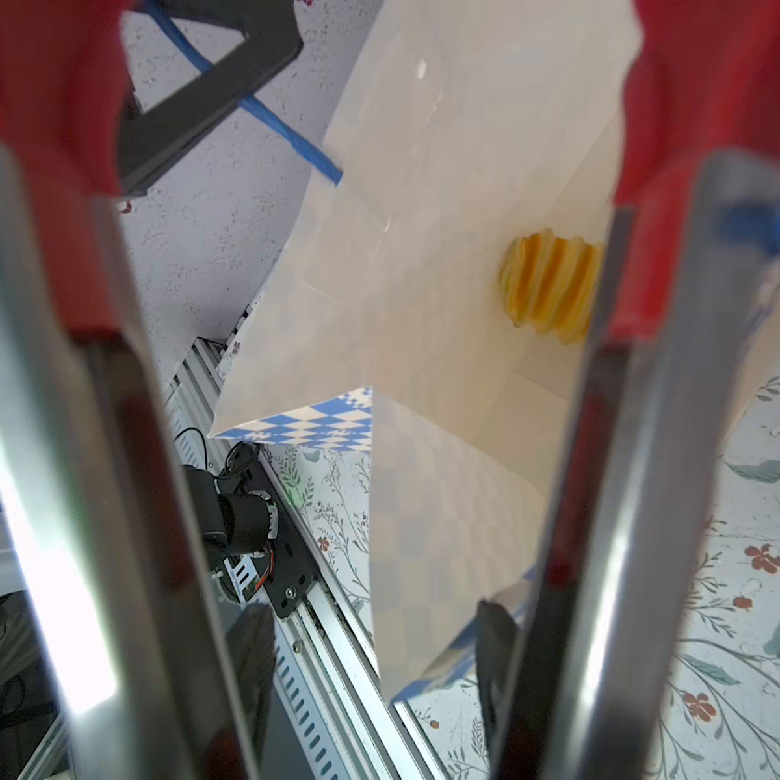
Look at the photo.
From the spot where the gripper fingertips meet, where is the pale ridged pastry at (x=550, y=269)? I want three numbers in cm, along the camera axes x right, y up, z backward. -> 12.2, 12.2, -20.6
